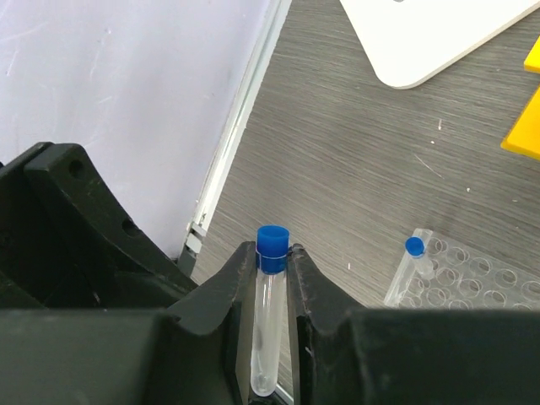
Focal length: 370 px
Q1. Can you tell me whether the point at (461, 247) or the point at (254, 235) is closer to the camera?
A1. point at (461, 247)

Q2. Camera-to-point at (228, 156) range, in centimeters? Digits only.
A2. 52.4

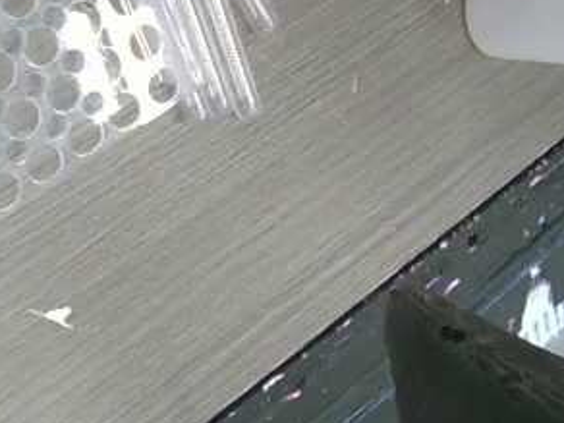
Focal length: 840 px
Q3. Can you tell me whether the point at (366, 394) or the point at (215, 95) is closer to the camera?
A3. point at (215, 95)

Q4. Camera-to-point at (512, 201) range, in centimeters? Digits only.
A4. 54.6

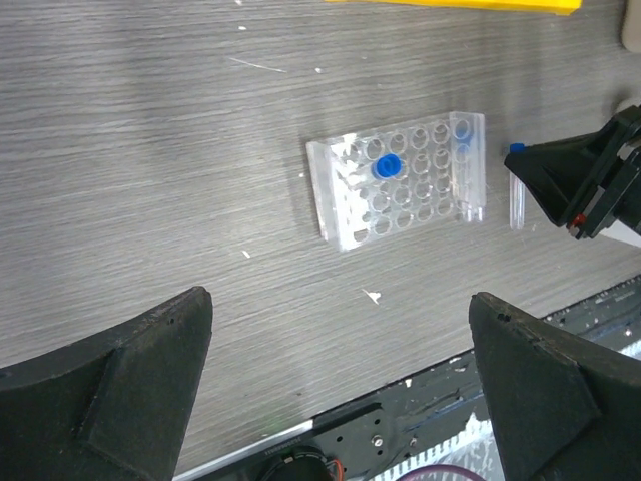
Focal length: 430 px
Q5. Can you tell me whether the point at (239, 21) or the point at (340, 189) is closer to the camera?
A5. point at (239, 21)

Q6. Camera-to-point at (294, 142) range, in centimeters? Digits only.
A6. 30.7

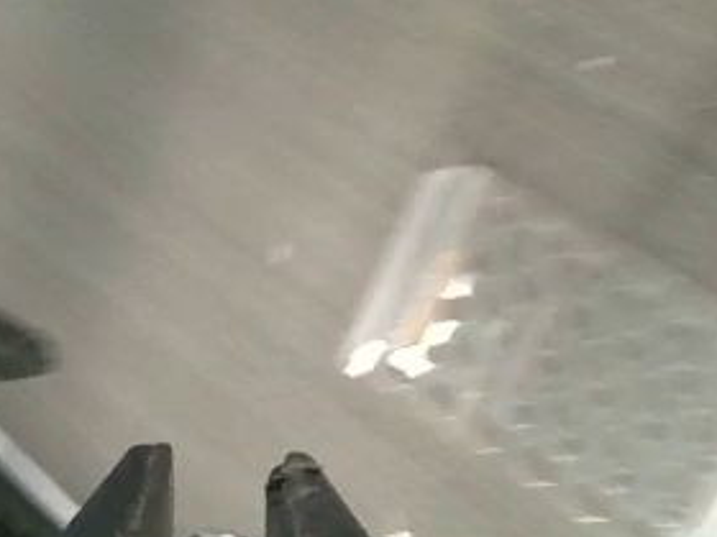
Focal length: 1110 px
Q7. Can you tell me whether the point at (426, 285) or the point at (98, 70) is closer to the camera?
A7. point at (426, 285)

Q8. Camera-to-point at (410, 72) range, in centimeters? Digits only.
A8. 39.6

